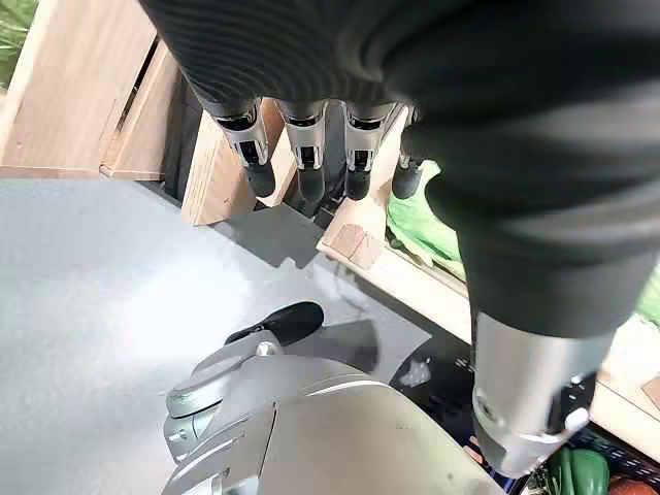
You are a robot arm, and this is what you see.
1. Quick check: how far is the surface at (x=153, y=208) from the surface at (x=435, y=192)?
65.5 cm
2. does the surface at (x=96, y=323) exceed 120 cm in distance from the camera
no
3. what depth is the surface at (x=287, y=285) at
64.8 cm
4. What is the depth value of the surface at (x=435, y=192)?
7.1 cm
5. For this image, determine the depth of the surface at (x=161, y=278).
63.7 cm
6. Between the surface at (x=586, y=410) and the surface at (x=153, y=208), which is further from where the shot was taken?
the surface at (x=153, y=208)
